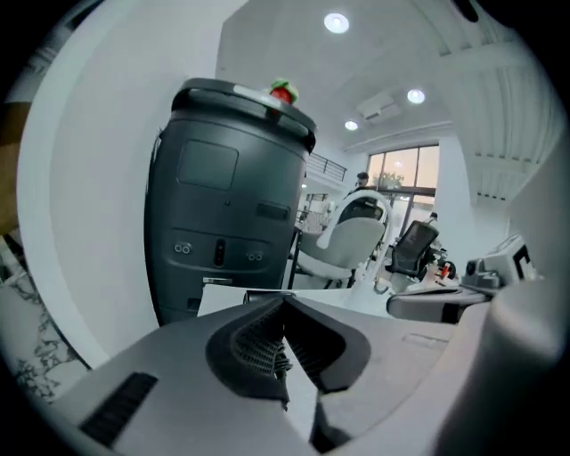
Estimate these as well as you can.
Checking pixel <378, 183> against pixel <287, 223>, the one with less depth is pixel <287, 223>.
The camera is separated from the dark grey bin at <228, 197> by 0.4 m.
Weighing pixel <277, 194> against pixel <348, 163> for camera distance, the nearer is pixel <277, 194>.
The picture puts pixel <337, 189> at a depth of 6.4 m.
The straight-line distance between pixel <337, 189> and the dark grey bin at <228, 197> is 6.9 m.
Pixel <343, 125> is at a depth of 4.6 m.
